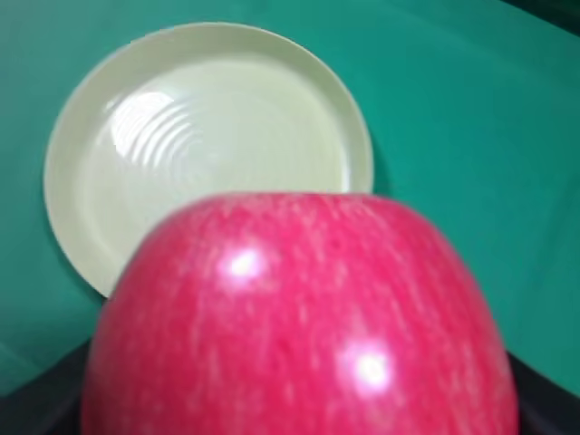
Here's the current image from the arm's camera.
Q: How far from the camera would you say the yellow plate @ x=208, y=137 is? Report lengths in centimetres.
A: 27.3 centimetres
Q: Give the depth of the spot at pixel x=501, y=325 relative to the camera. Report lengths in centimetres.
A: 23.8 centimetres
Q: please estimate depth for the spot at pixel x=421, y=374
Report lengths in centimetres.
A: 6.0 centimetres
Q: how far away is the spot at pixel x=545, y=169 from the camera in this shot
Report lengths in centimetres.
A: 26.7 centimetres
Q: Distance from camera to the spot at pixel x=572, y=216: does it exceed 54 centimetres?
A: no
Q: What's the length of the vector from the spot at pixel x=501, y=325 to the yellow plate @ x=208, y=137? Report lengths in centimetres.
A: 19.6 centimetres
